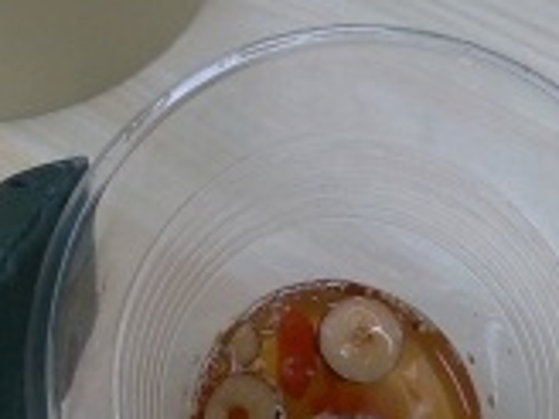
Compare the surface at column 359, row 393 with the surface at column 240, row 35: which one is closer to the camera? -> The surface at column 359, row 393
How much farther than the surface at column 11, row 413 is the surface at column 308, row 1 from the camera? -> Approx. 15.3 cm
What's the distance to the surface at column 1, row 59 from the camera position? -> Approx. 17.9 cm
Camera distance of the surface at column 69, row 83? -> Approx. 19.6 cm
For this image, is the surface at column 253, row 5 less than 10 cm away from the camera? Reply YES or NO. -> NO
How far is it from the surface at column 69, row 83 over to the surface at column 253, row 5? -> Approx. 6.3 cm
